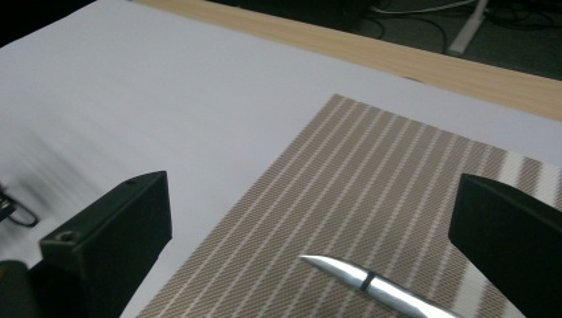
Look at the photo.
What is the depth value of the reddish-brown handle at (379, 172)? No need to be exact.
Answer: Not in frame.
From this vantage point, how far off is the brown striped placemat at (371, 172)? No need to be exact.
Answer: Approx. 0.23 m.
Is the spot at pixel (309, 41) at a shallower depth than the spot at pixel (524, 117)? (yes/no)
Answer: No.
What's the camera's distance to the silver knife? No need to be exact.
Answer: Approx. 0.17 m.
